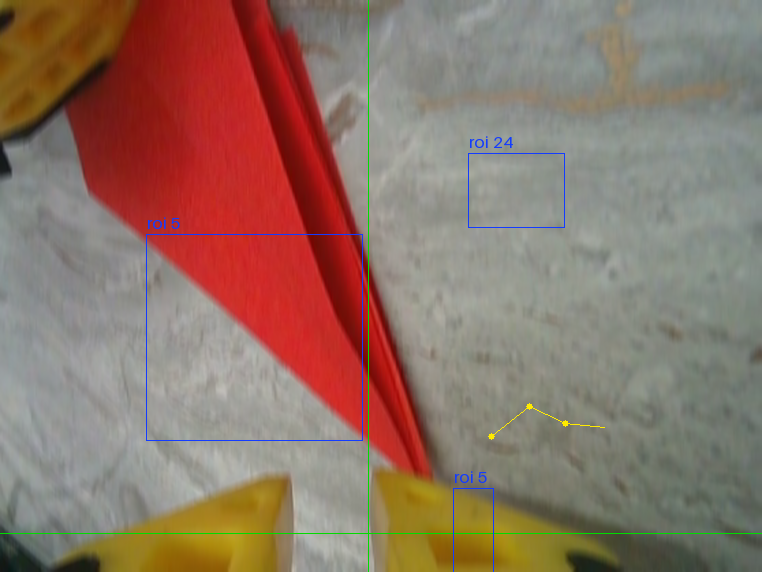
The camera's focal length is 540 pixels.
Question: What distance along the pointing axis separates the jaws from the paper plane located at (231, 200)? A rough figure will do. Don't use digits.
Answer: Five centimetres.

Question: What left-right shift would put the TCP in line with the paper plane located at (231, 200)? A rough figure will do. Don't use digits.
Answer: Two centimetres to the left.

